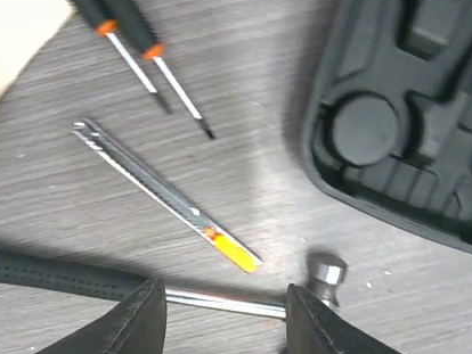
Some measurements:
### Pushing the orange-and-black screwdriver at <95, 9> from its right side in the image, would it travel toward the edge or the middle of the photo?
the edge

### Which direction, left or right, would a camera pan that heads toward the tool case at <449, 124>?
right

